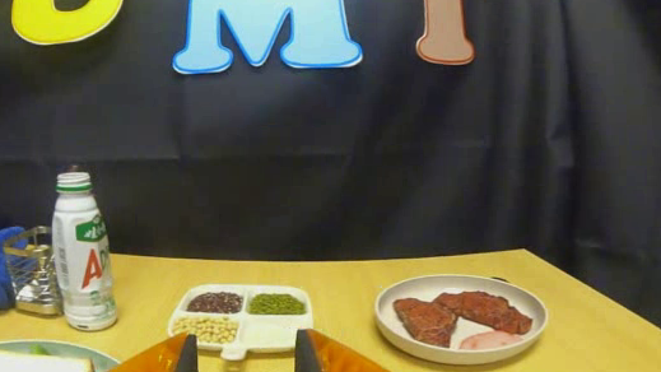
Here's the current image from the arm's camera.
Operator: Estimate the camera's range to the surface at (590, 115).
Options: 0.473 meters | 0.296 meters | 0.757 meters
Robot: 0.757 meters
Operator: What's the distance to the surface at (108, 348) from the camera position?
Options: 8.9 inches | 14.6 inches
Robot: 14.6 inches
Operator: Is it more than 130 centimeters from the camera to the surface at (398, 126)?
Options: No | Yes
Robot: No
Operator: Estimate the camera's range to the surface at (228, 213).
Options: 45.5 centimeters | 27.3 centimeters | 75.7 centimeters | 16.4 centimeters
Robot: 75.7 centimeters
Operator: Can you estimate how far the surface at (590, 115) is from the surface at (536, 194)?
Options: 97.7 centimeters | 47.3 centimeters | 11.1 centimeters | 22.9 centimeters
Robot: 22.9 centimeters
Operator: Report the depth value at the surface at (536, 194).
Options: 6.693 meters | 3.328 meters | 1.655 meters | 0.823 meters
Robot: 0.823 meters
